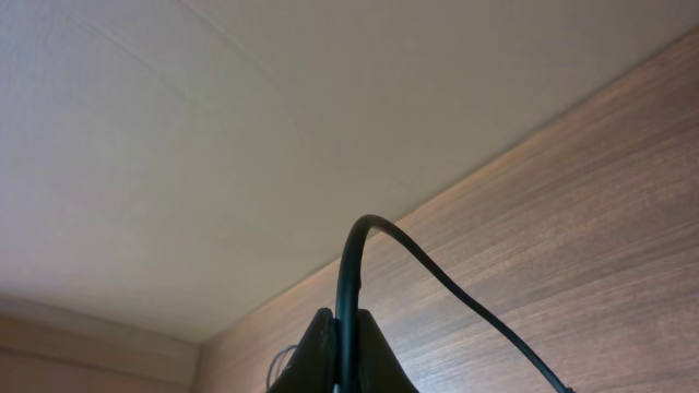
> From the camera, how far is the spot at (412, 353)?
0.507 m
> For this photo, is the spot at (330, 332) or the spot at (105, 313) closer to the camera?
the spot at (330, 332)
> From the camera's point of view, which is nearer: the spot at (170, 350) or the spot at (680, 144)?
the spot at (680, 144)
> Give me the direct distance from the spot at (89, 47) to the spot at (170, 350).
0.832 m
> For the spot at (233, 274) and the spot at (89, 47), whose distance to the camera is larger?
the spot at (233, 274)
> The spot at (330, 332) and the spot at (680, 144): distance?
0.486 m
